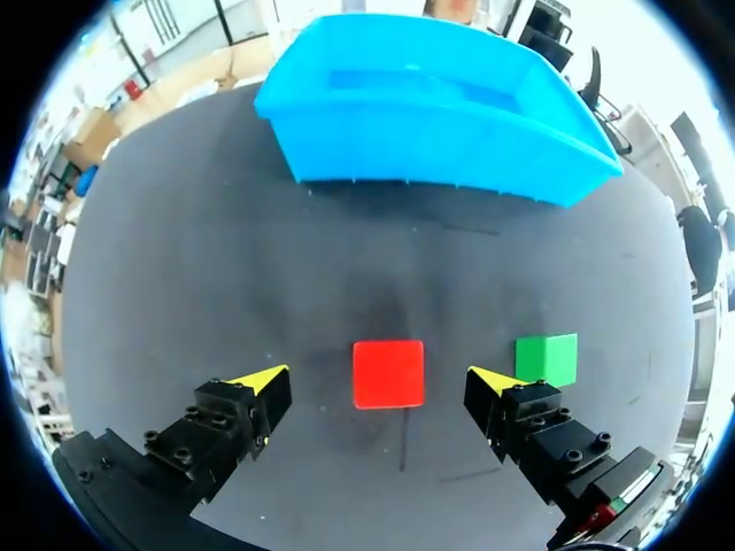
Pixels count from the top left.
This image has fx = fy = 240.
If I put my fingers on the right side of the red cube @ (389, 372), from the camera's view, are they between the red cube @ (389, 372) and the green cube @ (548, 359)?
yes
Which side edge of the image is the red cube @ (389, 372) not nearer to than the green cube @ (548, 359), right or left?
right
